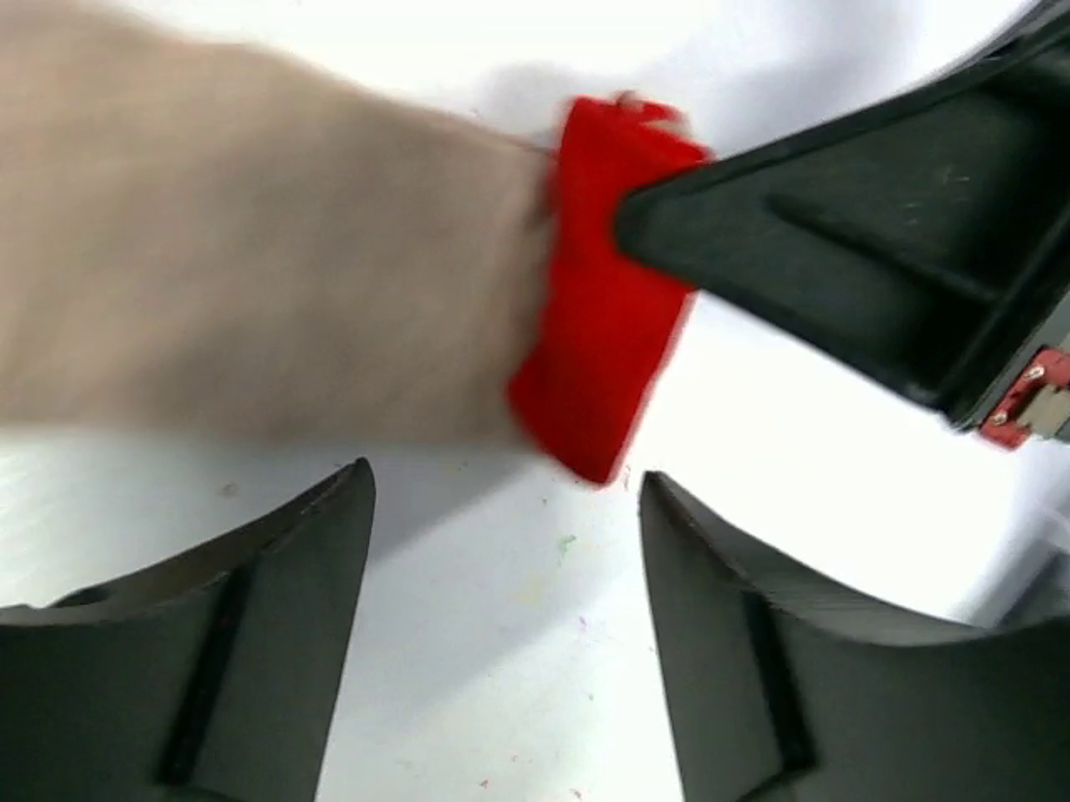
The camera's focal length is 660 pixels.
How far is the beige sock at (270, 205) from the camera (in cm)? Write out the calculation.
Physical size ≈ 8.4 cm
Endpoints: (260, 434), (278, 57)
Size in the image = √((278 - 260)² + (434 - 57)²) = 377 px
Depth = focal length · physical size / size in the image = 660 · 8.4 / 377 = 14.7 cm
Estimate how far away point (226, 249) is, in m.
0.142
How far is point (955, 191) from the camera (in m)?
0.125
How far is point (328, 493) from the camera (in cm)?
12.3
